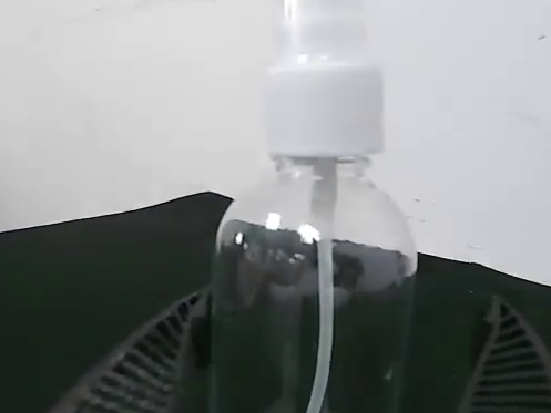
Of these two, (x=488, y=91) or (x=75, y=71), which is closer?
(x=488, y=91)

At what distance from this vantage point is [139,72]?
1.938 feet

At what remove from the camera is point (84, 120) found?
0.685m

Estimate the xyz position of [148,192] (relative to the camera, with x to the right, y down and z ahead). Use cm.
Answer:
(-15.9, -1.8, 62.7)

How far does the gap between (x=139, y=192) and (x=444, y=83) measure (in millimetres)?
406

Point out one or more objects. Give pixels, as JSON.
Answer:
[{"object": "clear plastic bottle", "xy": [310, 330]}]

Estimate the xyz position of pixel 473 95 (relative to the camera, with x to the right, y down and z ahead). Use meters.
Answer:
(0.141, -0.079, 0.361)

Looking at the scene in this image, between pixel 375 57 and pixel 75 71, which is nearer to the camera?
pixel 375 57

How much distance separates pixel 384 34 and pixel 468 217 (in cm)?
15.4

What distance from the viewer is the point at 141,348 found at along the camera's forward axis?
0.104m

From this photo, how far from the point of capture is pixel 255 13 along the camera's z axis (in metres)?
0.469

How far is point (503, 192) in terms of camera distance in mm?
360

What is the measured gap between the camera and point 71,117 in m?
0.704

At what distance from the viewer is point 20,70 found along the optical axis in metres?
0.762

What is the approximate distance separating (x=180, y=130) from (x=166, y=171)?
0.057 metres

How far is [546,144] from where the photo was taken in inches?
13.33

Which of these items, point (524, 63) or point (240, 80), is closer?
point (524, 63)

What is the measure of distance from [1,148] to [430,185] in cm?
76.6
